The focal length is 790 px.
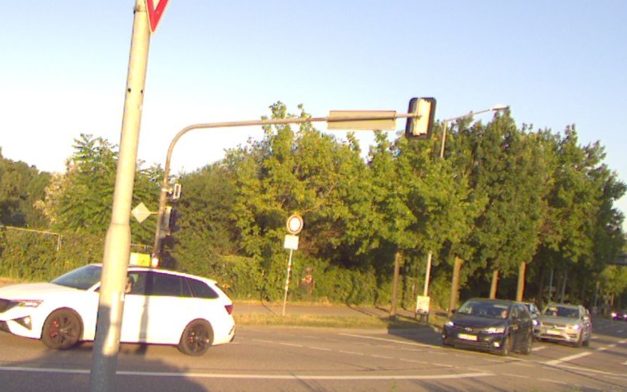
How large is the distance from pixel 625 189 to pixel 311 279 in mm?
28631

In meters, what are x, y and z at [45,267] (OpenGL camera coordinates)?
(-10.14, -2.57, -28.76)

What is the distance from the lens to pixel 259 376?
40.0 ft

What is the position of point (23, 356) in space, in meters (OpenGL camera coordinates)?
(-4.09, -2.19, -10.58)

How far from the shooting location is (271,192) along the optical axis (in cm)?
3302

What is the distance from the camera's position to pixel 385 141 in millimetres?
35438

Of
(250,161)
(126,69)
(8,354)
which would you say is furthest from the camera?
(250,161)

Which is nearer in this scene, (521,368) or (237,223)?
(521,368)

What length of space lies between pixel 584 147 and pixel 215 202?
37.1m

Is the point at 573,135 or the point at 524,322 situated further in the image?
the point at 573,135

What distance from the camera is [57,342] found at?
12271 millimetres

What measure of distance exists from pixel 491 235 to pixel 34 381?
119ft

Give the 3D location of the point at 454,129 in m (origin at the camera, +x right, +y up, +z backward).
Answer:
(7.04, 3.23, -43.87)

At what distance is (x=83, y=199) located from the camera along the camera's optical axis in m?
30.8

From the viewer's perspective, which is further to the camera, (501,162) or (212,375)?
(501,162)

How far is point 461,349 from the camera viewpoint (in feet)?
84.6

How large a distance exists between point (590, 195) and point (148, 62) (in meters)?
55.9

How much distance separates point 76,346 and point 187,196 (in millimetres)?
20469

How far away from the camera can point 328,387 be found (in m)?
11.9

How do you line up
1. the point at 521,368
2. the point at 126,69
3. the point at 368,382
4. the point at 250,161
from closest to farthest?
1. the point at 126,69
2. the point at 368,382
3. the point at 521,368
4. the point at 250,161

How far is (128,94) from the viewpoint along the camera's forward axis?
15.6 feet

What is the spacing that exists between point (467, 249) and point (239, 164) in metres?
15.3

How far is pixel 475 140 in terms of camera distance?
146ft
